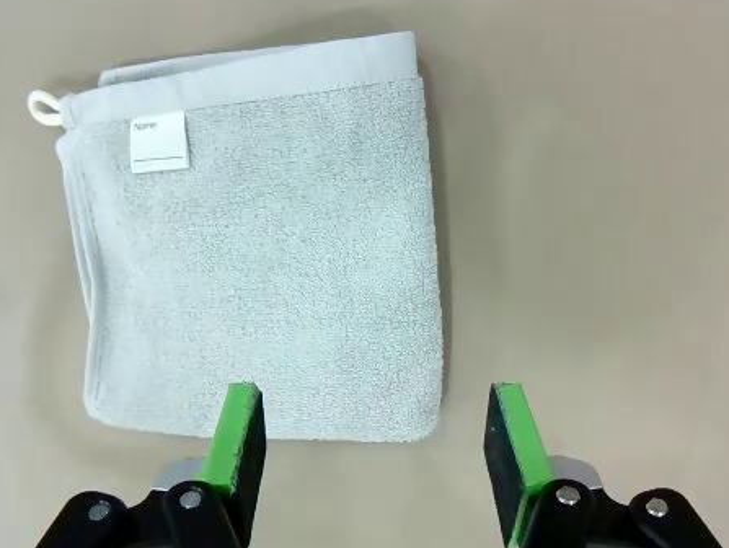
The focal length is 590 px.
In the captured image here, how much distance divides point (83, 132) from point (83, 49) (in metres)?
0.049

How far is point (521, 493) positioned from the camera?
105mm

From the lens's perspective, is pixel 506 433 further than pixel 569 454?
No

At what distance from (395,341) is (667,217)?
0.443 ft

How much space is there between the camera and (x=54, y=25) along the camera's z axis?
0.273 m

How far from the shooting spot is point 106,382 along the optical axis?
292 mm

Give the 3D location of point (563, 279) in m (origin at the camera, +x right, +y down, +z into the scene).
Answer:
(0.089, 0.003, 0.254)

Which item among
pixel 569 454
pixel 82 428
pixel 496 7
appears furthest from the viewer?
pixel 82 428

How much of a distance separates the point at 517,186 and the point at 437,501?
174mm

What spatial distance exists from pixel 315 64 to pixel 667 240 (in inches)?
6.70

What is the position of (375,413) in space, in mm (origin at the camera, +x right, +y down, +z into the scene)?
(6, 67, 280)

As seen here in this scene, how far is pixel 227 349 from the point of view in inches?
11.23

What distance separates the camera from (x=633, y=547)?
0.089 meters

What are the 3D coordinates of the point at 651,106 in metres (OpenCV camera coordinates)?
(0.122, -0.070, 0.223)

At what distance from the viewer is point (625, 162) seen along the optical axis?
23.2 centimetres

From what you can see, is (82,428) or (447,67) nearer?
(447,67)

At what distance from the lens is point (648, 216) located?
23.6cm

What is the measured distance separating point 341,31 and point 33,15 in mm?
184

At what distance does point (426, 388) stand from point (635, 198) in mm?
128

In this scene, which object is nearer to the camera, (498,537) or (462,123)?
(462,123)

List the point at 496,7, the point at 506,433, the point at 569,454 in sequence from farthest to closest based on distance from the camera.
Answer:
the point at 569,454
the point at 496,7
the point at 506,433

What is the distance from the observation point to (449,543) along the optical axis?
1.027 ft

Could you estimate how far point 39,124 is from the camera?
0.964 feet
